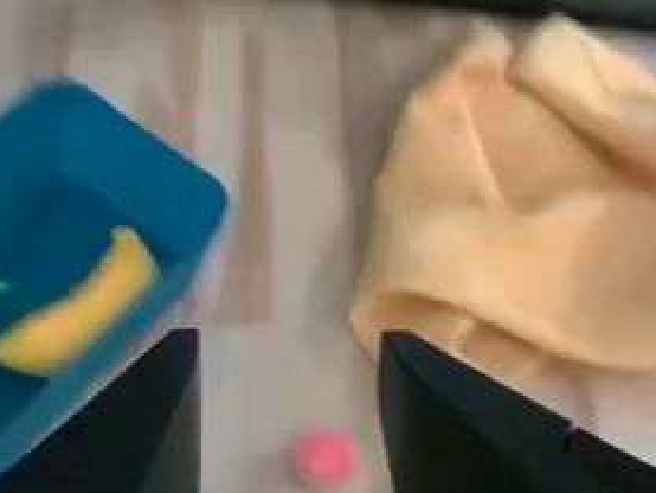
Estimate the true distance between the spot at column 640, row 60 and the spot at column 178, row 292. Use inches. Approximately 16.6 inches.
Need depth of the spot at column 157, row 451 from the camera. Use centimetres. Close to 6.8 centimetres.
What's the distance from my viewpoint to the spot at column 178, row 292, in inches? Estimated at 15.6 inches.
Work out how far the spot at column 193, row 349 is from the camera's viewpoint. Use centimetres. It's 9.5 centimetres away.
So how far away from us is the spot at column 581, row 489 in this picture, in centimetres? Depth: 6.6 centimetres.
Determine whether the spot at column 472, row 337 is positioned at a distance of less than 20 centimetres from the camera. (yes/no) No
